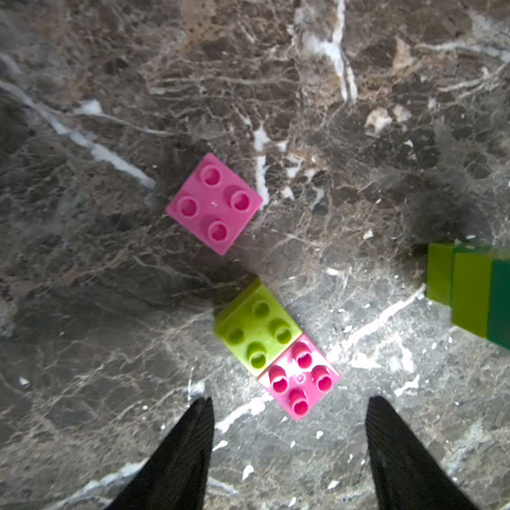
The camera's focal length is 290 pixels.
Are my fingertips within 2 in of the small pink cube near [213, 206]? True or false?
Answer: False
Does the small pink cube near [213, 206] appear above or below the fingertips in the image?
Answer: Above
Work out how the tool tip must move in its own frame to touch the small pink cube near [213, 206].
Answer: Left: 1.3 in, up: 1.8 in, forward: 2.4 in
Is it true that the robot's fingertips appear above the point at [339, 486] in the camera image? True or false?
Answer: True
